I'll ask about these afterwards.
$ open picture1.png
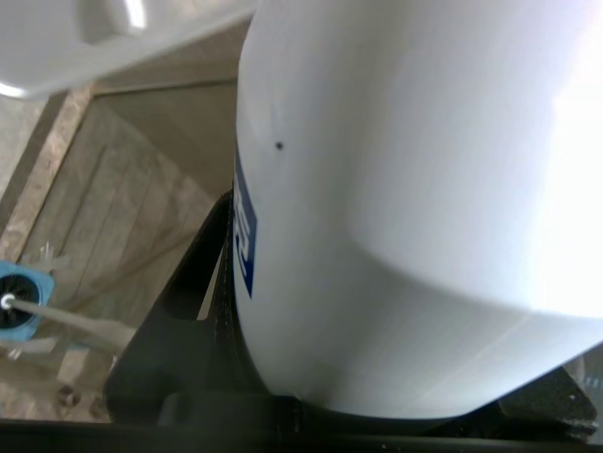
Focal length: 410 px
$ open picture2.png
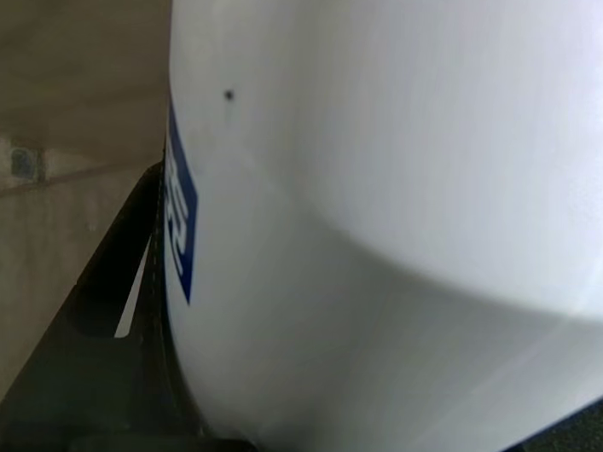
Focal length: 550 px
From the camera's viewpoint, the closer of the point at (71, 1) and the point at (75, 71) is the point at (71, 1).
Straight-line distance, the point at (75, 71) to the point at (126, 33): 14.5 cm.
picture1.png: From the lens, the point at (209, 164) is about 102.5 cm away.
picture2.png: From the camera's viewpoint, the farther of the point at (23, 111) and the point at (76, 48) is the point at (23, 111).
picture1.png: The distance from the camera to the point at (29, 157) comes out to 70.6 cm.
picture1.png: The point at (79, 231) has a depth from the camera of 80.7 cm.
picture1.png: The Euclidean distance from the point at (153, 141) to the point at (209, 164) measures 14.3 cm.
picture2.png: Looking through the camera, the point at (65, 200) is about 125.2 cm away.
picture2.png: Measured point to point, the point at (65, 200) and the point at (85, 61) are 52.6 cm apart.
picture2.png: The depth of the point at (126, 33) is 76.3 cm.
